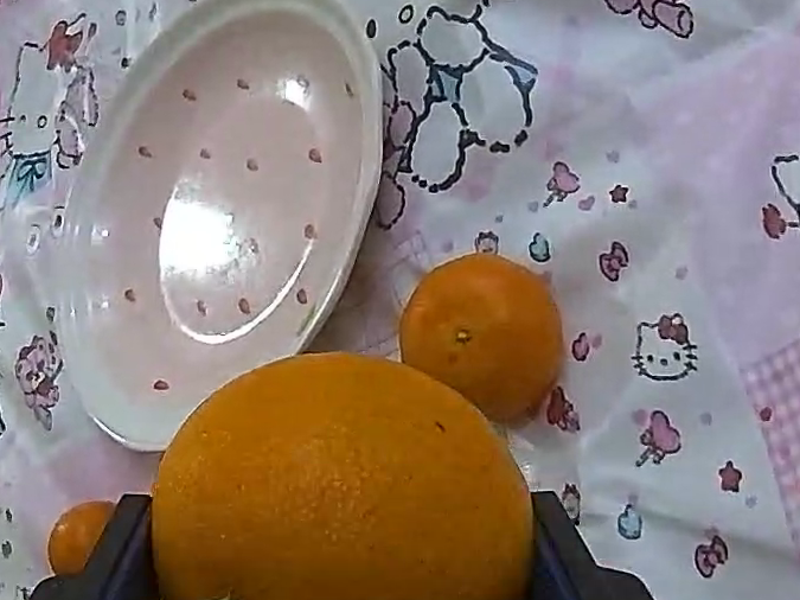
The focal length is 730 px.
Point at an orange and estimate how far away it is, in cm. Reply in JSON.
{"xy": [338, 510], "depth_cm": 9.1}
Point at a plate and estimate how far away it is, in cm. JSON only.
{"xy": [225, 184], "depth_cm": 31.4}
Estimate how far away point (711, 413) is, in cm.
15.9
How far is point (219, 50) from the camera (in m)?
0.317
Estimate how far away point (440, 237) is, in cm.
22.6
